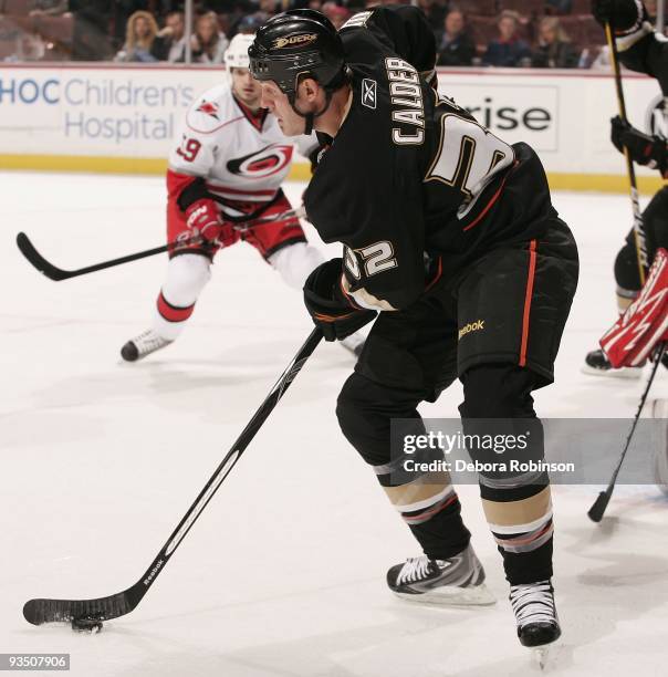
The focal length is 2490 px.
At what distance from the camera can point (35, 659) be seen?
3.81 metres

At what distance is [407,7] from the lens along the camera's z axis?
182 inches

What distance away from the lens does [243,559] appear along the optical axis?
15.3 ft

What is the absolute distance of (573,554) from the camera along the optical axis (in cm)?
473

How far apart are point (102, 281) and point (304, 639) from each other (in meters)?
6.93

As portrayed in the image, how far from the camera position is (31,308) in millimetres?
9687

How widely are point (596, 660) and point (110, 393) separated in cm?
360

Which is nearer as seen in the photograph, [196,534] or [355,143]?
[355,143]

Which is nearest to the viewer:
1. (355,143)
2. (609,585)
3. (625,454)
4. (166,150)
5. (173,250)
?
(355,143)

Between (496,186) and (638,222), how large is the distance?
323 cm

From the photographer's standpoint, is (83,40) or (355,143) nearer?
(355,143)

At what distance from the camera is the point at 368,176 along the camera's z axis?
11.8 feet

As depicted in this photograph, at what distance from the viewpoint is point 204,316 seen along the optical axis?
31.3 ft

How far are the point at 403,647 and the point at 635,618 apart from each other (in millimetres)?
436

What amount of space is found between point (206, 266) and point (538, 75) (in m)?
8.57

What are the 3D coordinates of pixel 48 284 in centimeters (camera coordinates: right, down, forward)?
(-122, -23, 1062)

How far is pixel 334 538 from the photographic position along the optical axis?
489 centimetres

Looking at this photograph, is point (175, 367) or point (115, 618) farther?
point (175, 367)

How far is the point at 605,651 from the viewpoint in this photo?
3.88m

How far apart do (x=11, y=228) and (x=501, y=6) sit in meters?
4.94

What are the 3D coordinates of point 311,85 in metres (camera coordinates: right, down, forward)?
(-0.03, -0.37, 3.67)

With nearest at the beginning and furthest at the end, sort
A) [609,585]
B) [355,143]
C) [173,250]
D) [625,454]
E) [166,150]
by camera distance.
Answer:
1. [355,143]
2. [609,585]
3. [625,454]
4. [173,250]
5. [166,150]

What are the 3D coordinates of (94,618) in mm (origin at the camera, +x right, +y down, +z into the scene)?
(-387, 453, 4020)
